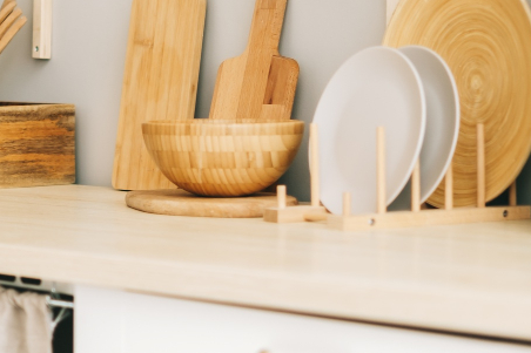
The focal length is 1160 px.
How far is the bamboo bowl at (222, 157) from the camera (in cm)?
156.7
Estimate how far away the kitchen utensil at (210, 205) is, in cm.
155.5
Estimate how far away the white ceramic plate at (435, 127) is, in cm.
148.4
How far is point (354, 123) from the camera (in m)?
1.516
